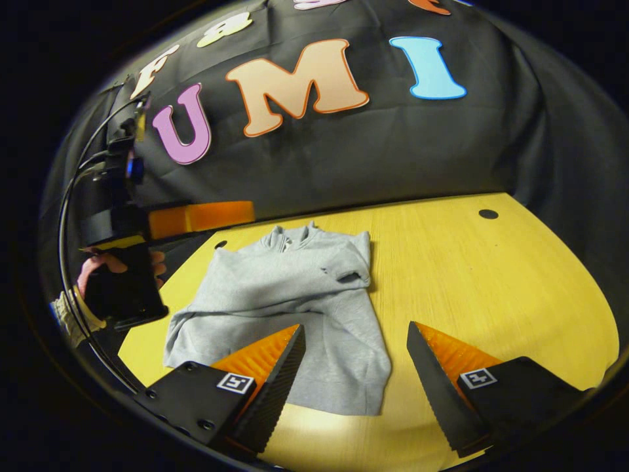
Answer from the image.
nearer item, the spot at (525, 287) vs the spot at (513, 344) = the spot at (513, 344)
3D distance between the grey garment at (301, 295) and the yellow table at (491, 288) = 0.305 m
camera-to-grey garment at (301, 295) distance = 0.318 m
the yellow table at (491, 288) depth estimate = 0.230 m
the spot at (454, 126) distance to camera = 0.410 m
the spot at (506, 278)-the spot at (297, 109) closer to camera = the spot at (506, 278)
